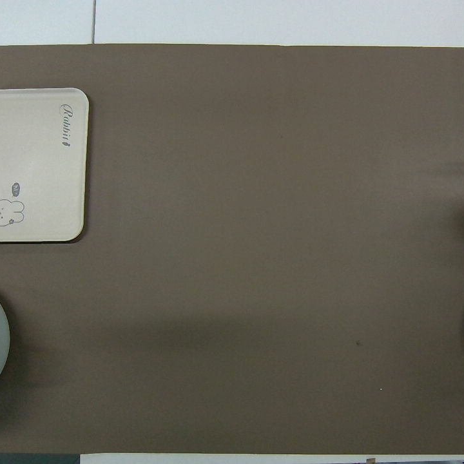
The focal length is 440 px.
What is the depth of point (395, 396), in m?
0.820
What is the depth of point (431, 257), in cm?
85.2
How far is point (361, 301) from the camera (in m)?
0.844
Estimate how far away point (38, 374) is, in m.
0.817
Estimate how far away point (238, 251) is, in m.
0.856
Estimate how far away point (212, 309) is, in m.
0.842
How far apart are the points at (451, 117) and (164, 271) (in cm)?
64.5
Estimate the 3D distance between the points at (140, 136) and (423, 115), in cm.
56.7
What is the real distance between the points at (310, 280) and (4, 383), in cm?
60.1
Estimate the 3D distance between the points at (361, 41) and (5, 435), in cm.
102.2
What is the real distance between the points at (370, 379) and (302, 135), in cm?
49.1
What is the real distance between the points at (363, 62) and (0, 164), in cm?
75.3
